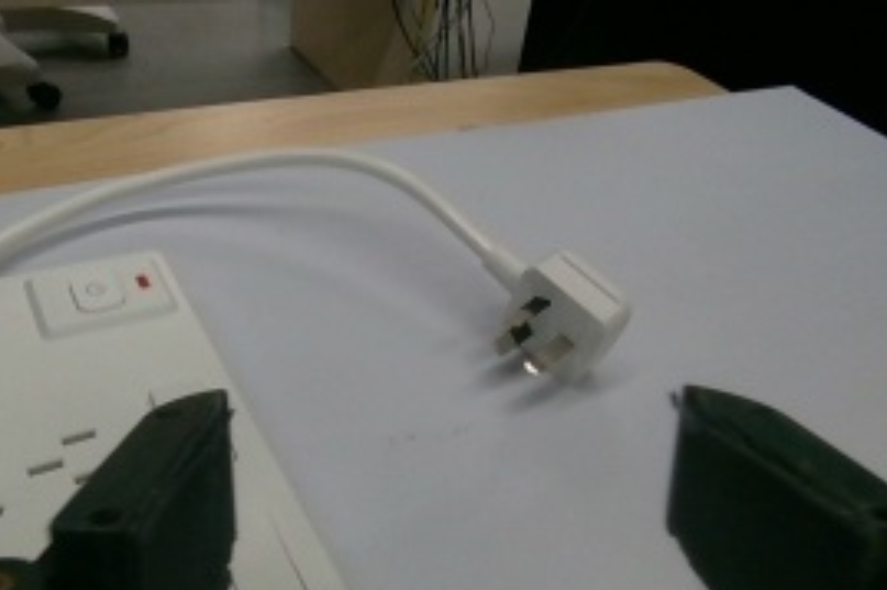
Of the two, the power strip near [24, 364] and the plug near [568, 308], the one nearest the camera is the power strip.
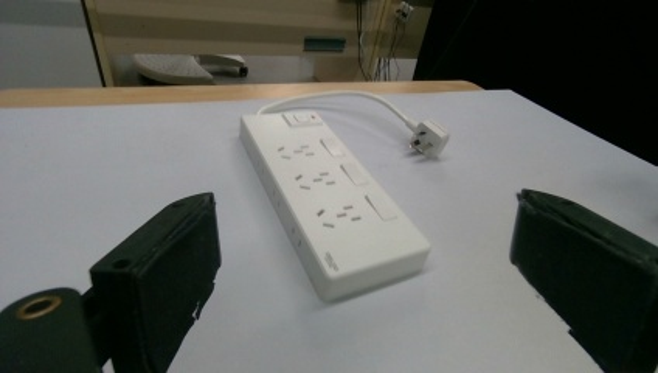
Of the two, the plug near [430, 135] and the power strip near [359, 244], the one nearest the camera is the power strip.
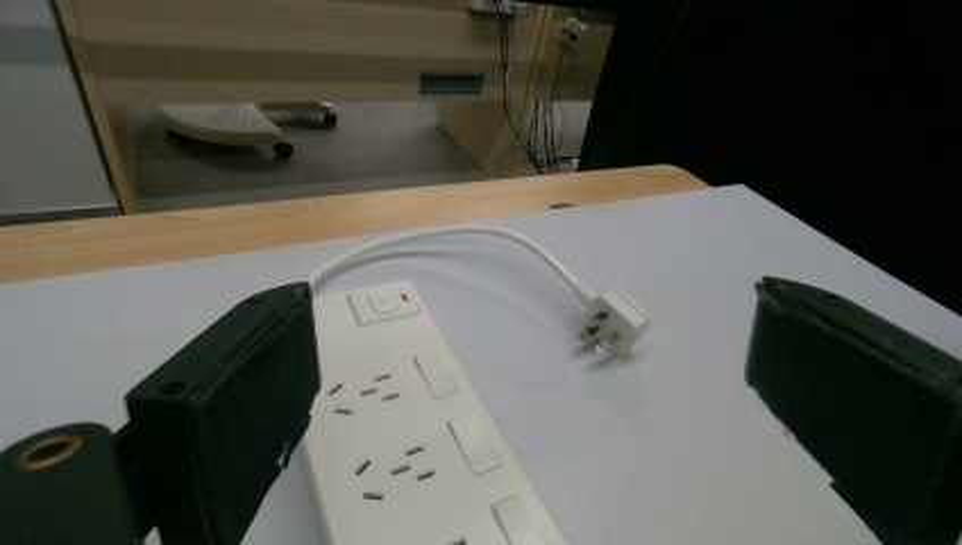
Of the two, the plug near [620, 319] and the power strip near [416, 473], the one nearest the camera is the power strip.
